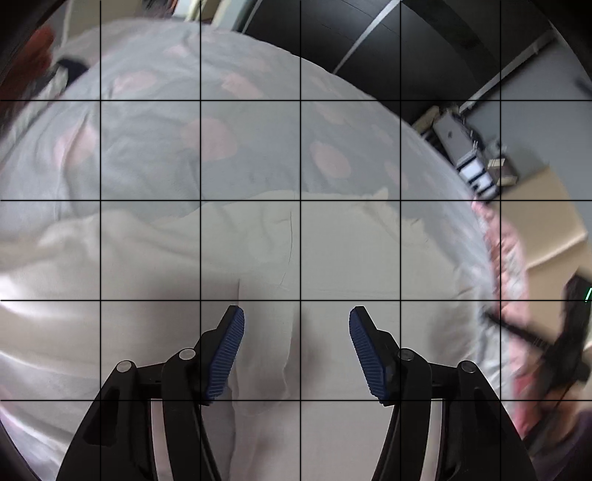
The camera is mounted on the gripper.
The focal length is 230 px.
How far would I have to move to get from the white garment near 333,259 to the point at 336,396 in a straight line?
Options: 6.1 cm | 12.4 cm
12.4 cm

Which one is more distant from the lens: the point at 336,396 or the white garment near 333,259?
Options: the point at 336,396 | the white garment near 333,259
the white garment near 333,259

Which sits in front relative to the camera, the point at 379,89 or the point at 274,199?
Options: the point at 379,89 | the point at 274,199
the point at 274,199

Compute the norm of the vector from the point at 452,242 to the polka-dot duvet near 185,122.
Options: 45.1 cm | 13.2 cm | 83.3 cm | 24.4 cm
45.1 cm

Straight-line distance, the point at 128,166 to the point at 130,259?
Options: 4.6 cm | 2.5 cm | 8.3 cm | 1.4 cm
8.3 cm

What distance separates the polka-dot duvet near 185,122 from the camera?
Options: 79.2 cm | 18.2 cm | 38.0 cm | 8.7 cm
18.2 cm

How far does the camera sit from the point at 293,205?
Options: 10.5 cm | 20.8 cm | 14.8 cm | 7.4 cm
20.8 cm

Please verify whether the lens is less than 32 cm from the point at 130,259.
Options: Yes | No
Yes

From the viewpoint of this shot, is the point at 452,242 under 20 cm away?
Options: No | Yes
No

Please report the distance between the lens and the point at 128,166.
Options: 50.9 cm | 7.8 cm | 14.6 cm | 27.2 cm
14.6 cm

